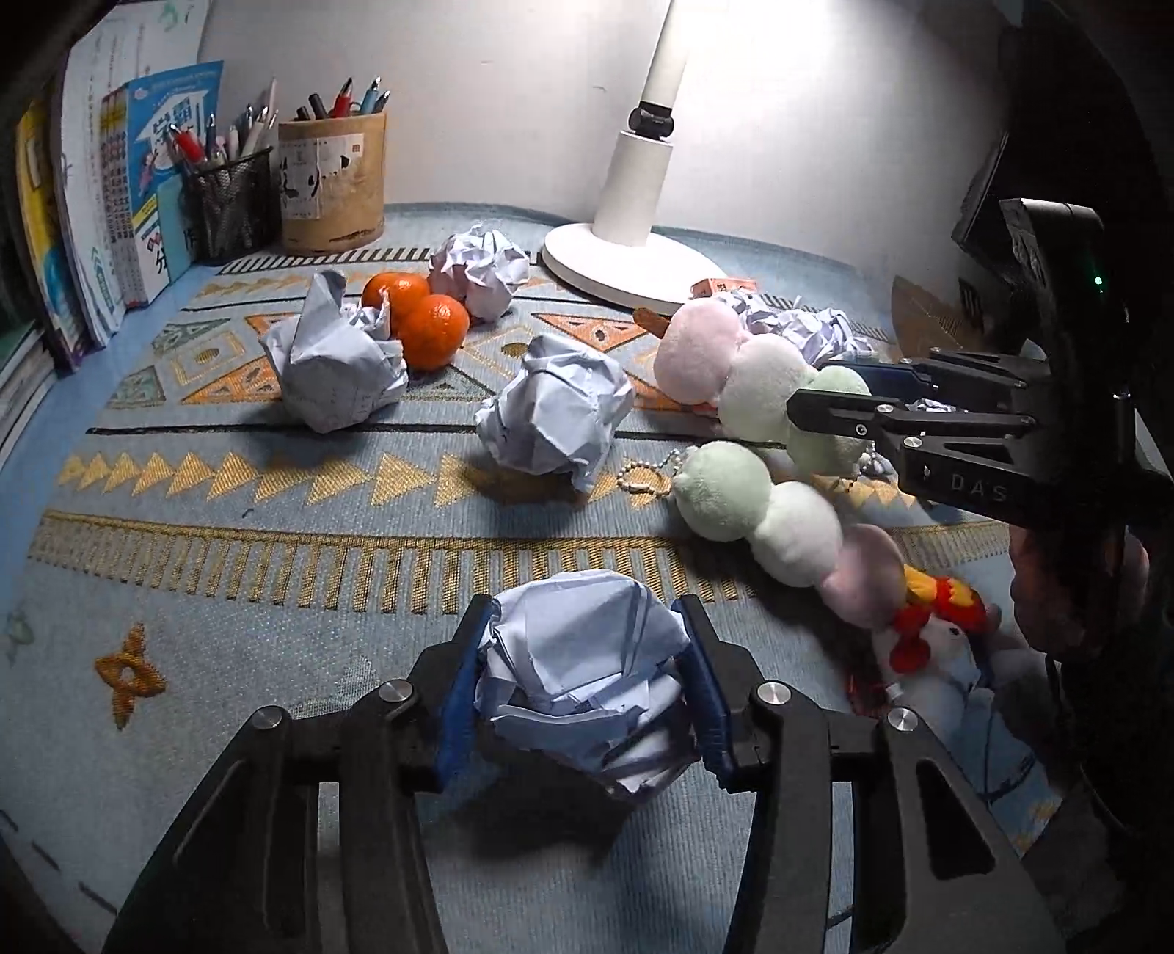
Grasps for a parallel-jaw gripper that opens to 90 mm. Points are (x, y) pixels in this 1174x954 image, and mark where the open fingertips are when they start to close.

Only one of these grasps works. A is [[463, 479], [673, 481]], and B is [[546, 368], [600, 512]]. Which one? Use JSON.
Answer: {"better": "B", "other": "slips"}

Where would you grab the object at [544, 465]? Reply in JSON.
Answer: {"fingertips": [[460, 407], [648, 407]]}

